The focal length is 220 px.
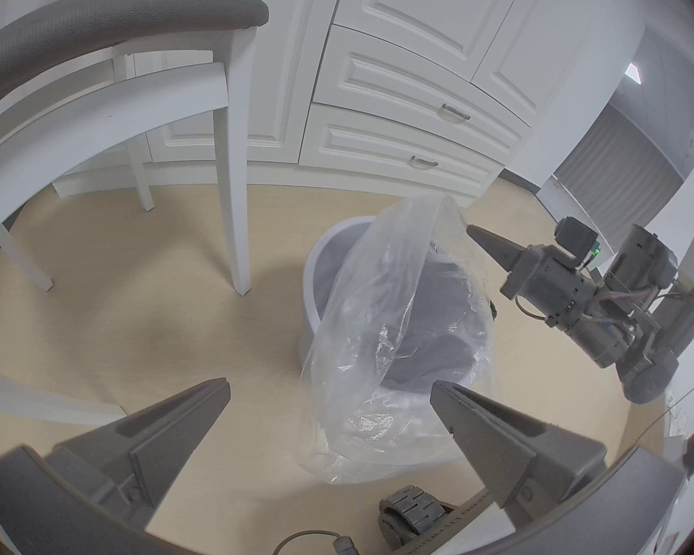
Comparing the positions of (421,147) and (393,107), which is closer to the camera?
(393,107)

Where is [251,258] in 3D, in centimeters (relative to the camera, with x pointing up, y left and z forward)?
(4.3, 21.2, 47.1)

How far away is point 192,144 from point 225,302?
1.341ft

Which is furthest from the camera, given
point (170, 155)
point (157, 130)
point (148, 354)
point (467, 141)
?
point (467, 141)

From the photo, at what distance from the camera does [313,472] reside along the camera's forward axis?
291 mm

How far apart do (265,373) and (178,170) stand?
0.573 metres

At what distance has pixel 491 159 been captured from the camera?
0.703m

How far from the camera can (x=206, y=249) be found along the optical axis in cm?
44.3

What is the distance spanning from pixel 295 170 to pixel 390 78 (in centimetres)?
35.6

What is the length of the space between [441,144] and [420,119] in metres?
0.130

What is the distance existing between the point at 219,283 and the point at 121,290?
21.7 centimetres

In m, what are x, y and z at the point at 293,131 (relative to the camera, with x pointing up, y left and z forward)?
(0.369, 0.129, 0.489)

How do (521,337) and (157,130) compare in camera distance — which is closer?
(157,130)

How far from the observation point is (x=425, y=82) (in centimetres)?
43.2

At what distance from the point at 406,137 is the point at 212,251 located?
60.6cm

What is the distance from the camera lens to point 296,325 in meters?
0.425

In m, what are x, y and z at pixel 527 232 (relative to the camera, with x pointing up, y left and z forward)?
(0.263, -1.091, 1.130)

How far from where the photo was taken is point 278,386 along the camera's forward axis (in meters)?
0.352

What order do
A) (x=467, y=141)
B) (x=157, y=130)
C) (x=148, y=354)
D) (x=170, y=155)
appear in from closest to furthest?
(x=148, y=354)
(x=157, y=130)
(x=170, y=155)
(x=467, y=141)

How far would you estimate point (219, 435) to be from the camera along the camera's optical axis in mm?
275

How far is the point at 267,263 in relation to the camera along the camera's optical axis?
1.565 ft

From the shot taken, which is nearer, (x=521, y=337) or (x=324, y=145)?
(x=324, y=145)

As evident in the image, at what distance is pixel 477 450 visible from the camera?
0.060 meters
